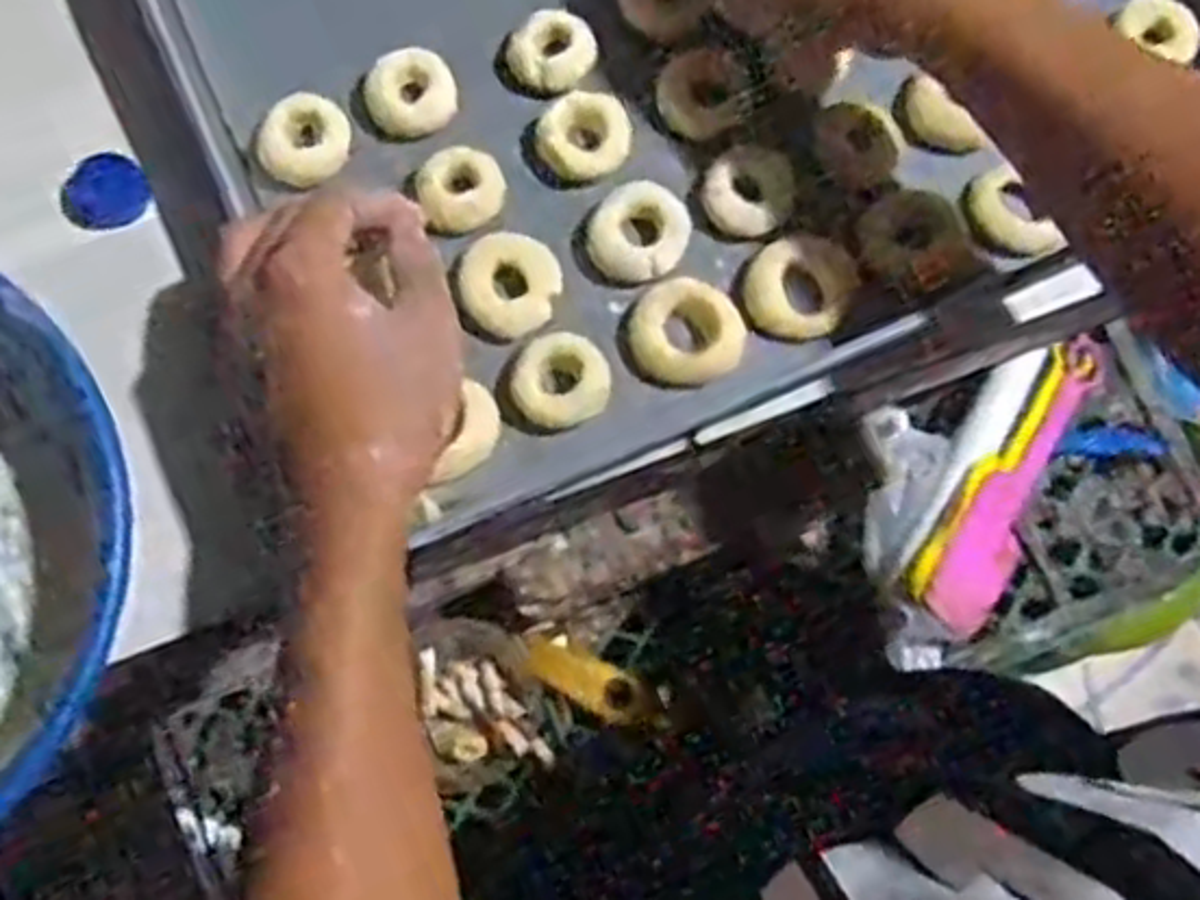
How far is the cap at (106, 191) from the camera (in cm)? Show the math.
Edge pixels: (59, 194), (152, 194)
Physical span ≈ 4.2 cm
Span in pixels = 152 - 59 = 93 px
Focal length ≈ 1280 px
Distance from the camera = focal length * physical span / span in pixels = 1280 * 4.2 / 93 = 57.8 cm
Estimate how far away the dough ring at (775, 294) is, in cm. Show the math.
Edge pixels: (740, 284), (860, 284)
Physical span ≈ 5.3 cm
Span in pixels = 860 - 740 = 120 px
Distance from the camera = focal length * physical span / span in pixels = 1280 * 5.3 / 120 = 56.5 cm
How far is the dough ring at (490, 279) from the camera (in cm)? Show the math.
Edge pixels: (507, 231), (507, 341)
Physical span ≈ 4.8 cm
Span in pixels = 341 - 231 = 110 px
Distance from the camera = focal length * physical span / span in pixels = 1280 * 4.8 / 110 = 55.9 cm
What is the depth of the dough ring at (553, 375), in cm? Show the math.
Edge pixels: (508, 381), (612, 381)
Physical span ≈ 4.5 cm
Span in pixels = 612 - 508 = 104 px
Distance from the camera = focal length * physical span / span in pixels = 1280 * 4.5 / 104 = 55.4 cm
